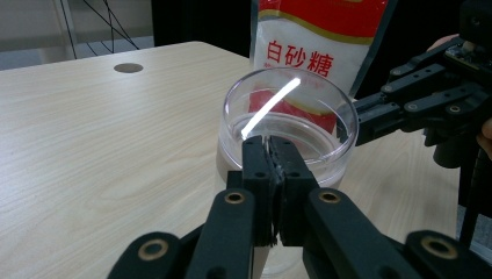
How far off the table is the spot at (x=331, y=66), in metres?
roughly 0.110 m
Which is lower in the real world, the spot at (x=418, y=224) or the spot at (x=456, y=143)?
the spot at (x=418, y=224)
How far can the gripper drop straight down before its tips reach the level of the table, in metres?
roughly 0.111 m
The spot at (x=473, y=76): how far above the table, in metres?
roughly 0.138 m
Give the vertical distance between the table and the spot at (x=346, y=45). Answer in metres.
roughly 0.131 m
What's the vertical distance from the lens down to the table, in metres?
roughly 0.181 m
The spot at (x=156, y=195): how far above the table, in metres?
roughly 0.000 m
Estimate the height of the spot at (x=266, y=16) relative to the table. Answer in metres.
roughly 0.140 m
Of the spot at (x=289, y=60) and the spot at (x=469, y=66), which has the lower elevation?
the spot at (x=289, y=60)
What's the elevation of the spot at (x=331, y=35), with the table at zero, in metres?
roughly 0.137 m
